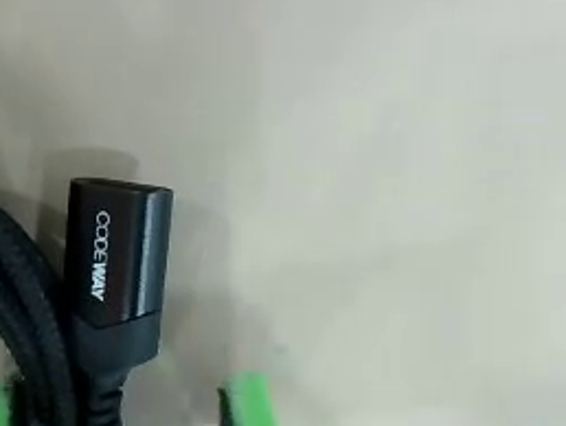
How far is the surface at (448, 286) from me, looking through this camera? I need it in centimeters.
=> Approximately 16.5 cm.
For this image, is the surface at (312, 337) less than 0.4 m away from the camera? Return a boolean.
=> True
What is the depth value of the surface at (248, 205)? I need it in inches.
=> Approximately 5.9 in.
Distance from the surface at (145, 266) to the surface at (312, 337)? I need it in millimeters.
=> Approximately 46 mm.
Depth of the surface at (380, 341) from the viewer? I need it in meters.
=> Approximately 0.166 m.
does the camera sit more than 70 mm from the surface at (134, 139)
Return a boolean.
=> True
